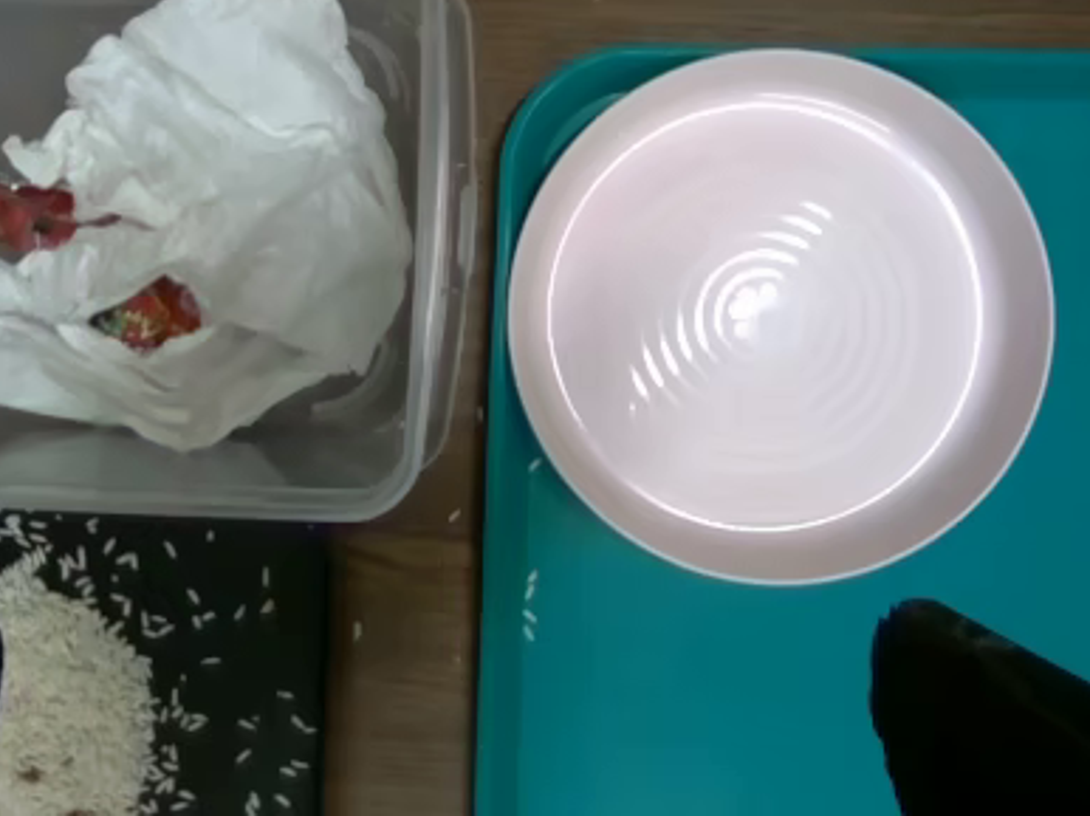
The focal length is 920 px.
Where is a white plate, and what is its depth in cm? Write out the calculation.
Pixel: (780, 297)
Edges: (509, 317), (1051, 317)
Size in pixels = 1051 - 509 = 542 px
True size: about 18.4 cm
Distance = focal length * true size / size in pixels = 920 * 18.4 / 542 = 31.2 cm
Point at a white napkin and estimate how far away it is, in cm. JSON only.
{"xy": [216, 142], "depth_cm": 32.4}
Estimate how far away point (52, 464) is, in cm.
30.2
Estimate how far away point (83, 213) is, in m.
0.314
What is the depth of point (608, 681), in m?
0.340
